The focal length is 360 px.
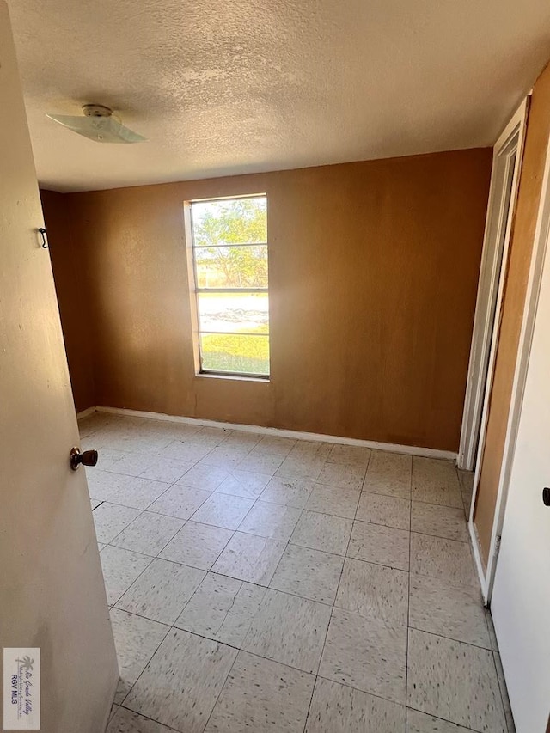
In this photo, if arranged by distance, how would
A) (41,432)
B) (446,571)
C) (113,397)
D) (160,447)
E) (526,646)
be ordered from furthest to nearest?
(113,397), (160,447), (446,571), (526,646), (41,432)

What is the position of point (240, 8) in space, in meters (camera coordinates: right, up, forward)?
(-0.10, 1.08, 1.07)

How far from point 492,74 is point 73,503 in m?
2.25

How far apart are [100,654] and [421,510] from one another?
1.90 meters

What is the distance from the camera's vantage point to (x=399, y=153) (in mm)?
2496

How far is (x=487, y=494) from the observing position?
6.01 ft

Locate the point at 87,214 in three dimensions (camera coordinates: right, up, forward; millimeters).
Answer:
(-1877, 1520, 3561)

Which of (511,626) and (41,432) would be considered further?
(511,626)

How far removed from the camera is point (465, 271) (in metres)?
2.59

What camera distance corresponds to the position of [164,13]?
43.2 inches

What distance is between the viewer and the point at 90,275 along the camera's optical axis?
372cm

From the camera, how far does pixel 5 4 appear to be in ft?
2.72

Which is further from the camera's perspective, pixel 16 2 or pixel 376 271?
pixel 376 271

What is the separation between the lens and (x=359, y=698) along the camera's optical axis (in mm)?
1294

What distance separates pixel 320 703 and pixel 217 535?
3.32 feet

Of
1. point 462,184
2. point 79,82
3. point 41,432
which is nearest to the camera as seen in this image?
point 41,432

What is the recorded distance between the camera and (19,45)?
4.05 feet

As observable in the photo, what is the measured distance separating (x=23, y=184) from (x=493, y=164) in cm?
268

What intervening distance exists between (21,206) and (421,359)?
8.74ft

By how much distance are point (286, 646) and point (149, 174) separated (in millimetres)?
3274

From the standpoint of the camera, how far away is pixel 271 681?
1.36 m

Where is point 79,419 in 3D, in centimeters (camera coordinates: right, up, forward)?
(-217, -59, 395)

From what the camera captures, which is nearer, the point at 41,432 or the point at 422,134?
the point at 41,432
